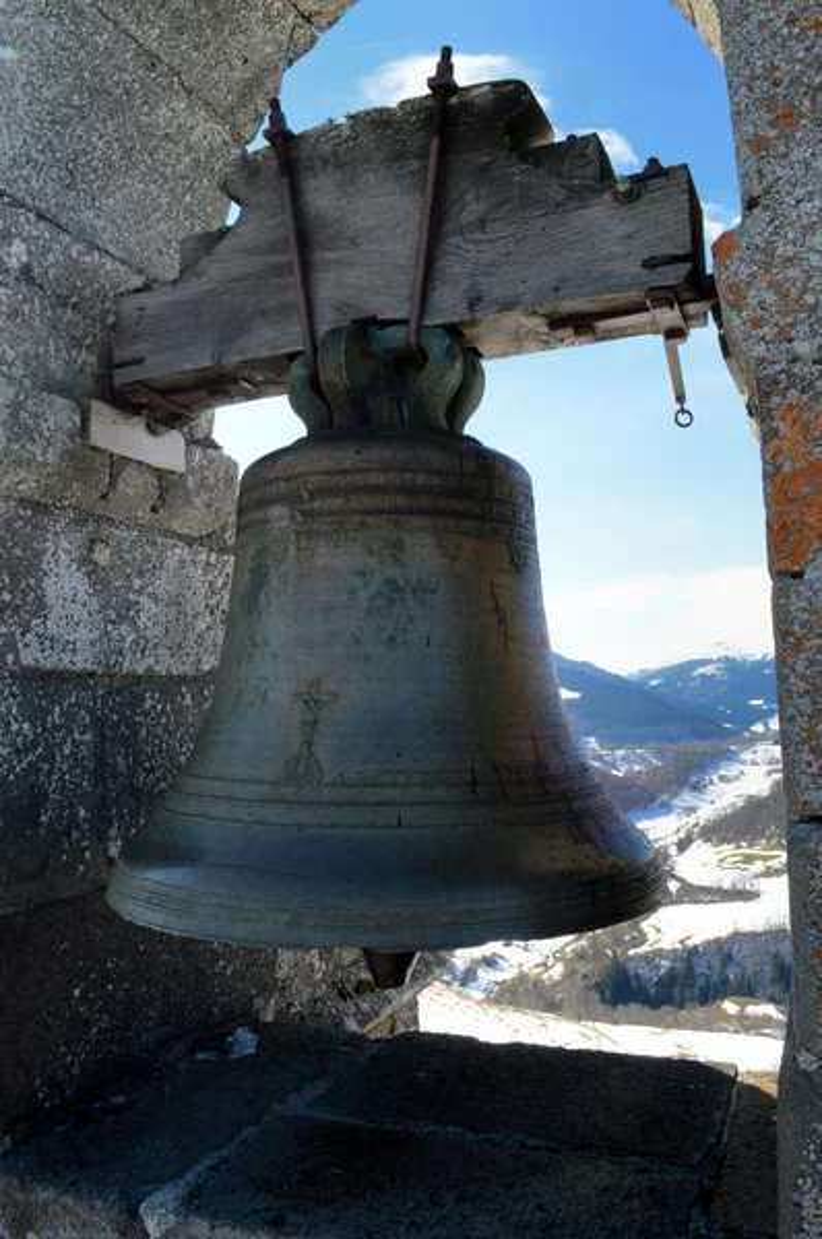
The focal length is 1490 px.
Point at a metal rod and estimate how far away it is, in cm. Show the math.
Position in the image: (430, 191)
Opposite edges: (414, 352), (447, 46)
Apparent size = sqrt((447 - 414)**2 + (352 - 46)**2) = 308 px
Real size ~ 45.2 cm
Depth = focal length * real size / apparent size = 1490 * 45.2 / 308 = 218.7 cm
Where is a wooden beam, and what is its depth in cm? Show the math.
Position in the image: (366, 242)
Opposite edges: (118, 308), (692, 197)
Apparent size = sqrt((692 - 118)**2 + (308 - 197)**2) = 585 px
Real size ~ 88.2 cm
Depth = focal length * real size / apparent size = 1490 * 88.2 / 585 = 224.6 cm
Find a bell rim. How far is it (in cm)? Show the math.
Position in the image: (378, 928)
Opposite edges: (122, 915), (664, 899)
Apparent size = sqrt((664 - 122)**2 + (915 - 899)**2) = 542 px
Real size ~ 69.2 cm
Depth = focal length * real size / apparent size = 1490 * 69.2 / 542 = 190.2 cm
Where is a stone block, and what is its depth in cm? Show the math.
Position in the image: (540, 1095)
Opposite edges: (321, 1095), (725, 1112)
Apparent size = sqrt((725 - 321)**2 + (1112 - 1095)**2) = 404 px
Real size ~ 63.0 cm
Depth = focal length * real size / apparent size = 1490 * 63.0 / 404 = 232.4 cm
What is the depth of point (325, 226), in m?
2.332
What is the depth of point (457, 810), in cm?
198.3
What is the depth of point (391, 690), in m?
2.063
